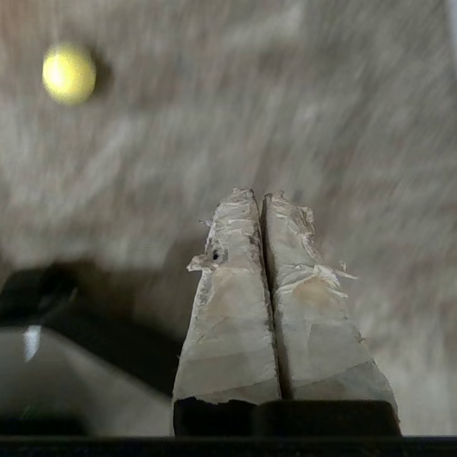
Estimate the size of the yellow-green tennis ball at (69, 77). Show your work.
True size ≈ 7.5 cm
Endpoints: (69, 44), (69, 104)
Size in pixels = 104 - 44 = 60 px
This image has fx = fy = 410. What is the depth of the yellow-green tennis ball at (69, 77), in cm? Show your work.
Distance = focal length × true size / size in pixels = 410 × 7.5 / 60 = 51.2 cm
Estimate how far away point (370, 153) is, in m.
0.554
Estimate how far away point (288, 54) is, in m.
0.538
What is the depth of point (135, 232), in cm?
61.7
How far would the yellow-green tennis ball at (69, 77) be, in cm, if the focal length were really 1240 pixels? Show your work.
Distance = focal length × true size / size in pixels = 1240 × 7.5 / 60 = 155.0 cm
